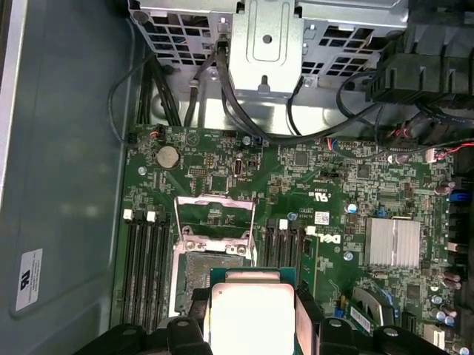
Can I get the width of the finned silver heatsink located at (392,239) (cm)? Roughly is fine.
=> 5
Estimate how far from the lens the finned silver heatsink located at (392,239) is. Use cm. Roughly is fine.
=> 26
